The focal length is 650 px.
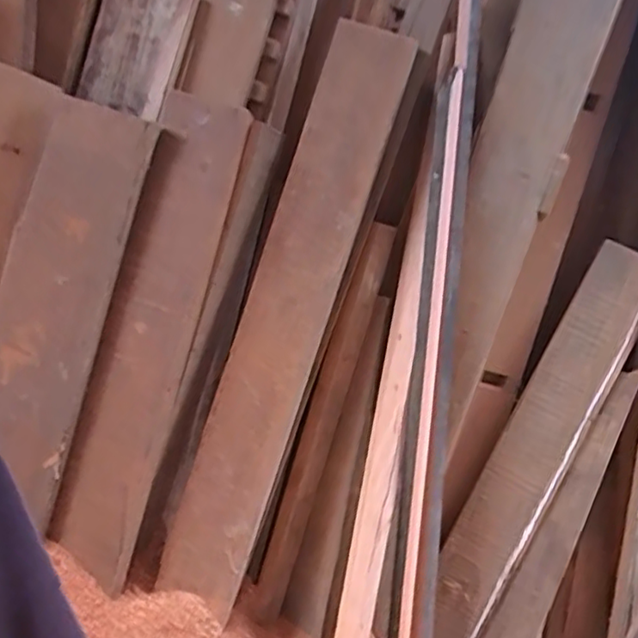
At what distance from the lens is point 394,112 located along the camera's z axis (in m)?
0.848

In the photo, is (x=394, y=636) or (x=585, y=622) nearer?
(x=394, y=636)

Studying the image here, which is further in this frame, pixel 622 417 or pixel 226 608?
pixel 622 417

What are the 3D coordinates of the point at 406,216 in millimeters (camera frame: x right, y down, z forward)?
(119, -140, 882)

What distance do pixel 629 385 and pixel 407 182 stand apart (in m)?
0.489

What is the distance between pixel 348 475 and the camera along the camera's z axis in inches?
37.32

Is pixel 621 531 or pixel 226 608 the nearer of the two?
pixel 226 608

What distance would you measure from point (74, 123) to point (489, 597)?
890mm

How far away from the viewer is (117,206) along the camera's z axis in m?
0.822

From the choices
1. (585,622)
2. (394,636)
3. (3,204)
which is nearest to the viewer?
(3,204)

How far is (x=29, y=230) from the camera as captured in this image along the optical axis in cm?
83.0

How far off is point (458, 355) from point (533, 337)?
140 millimetres

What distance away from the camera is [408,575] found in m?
0.934

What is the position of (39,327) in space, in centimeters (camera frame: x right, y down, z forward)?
(-36.0, 1.1, 83.3)

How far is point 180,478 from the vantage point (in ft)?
3.004

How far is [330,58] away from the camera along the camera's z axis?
87.2 centimetres

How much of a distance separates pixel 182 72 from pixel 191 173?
143 millimetres

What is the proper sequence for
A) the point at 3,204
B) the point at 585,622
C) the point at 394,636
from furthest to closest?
the point at 585,622
the point at 394,636
the point at 3,204

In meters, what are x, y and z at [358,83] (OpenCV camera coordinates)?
(0.053, -0.311, 0.855)

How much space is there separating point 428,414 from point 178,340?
0.353 meters

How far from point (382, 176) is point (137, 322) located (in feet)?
1.247

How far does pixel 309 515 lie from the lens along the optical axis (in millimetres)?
959

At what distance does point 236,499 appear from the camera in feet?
2.894
